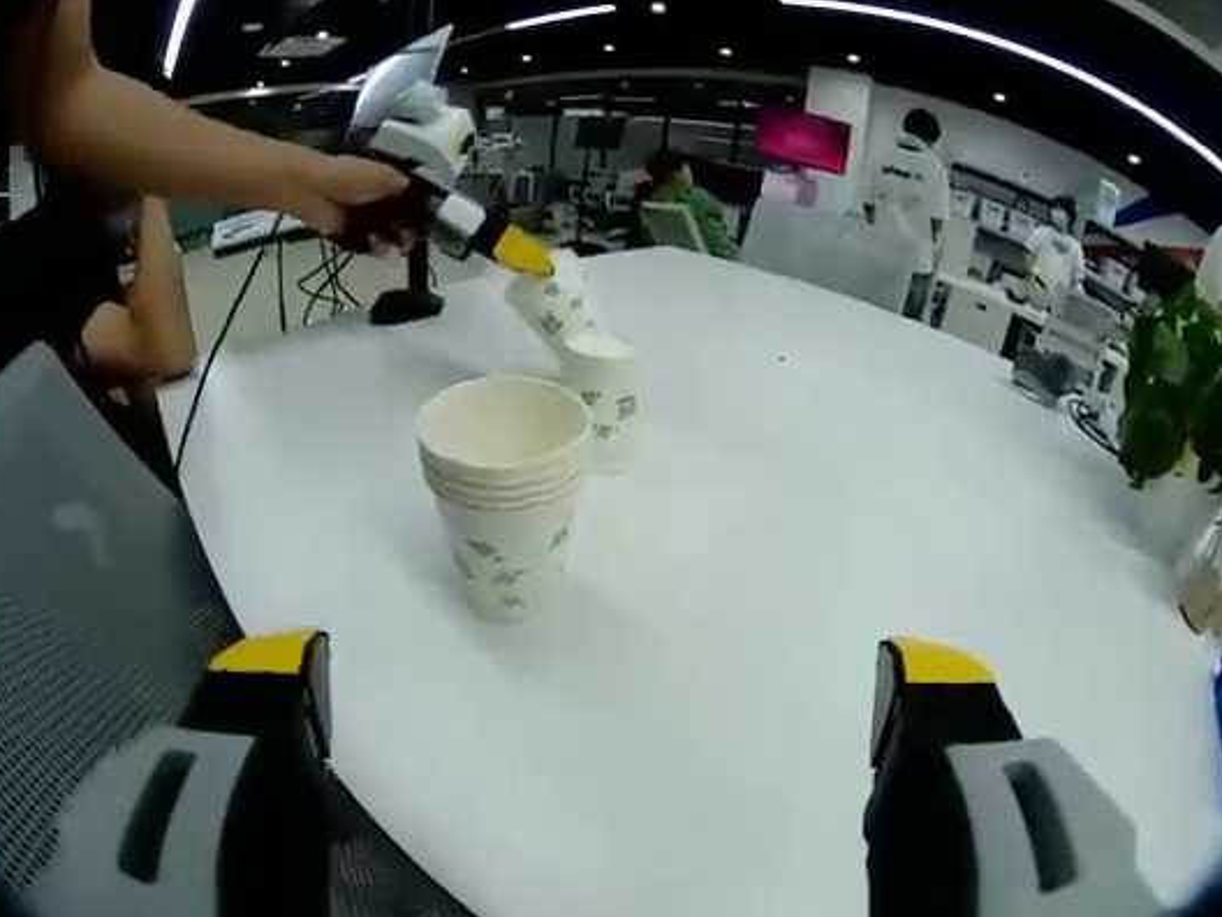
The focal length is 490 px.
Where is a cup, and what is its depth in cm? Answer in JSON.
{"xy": [554, 304], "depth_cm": 37.2}
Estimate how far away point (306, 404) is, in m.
0.391
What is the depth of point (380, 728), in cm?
16.1
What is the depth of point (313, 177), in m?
0.297
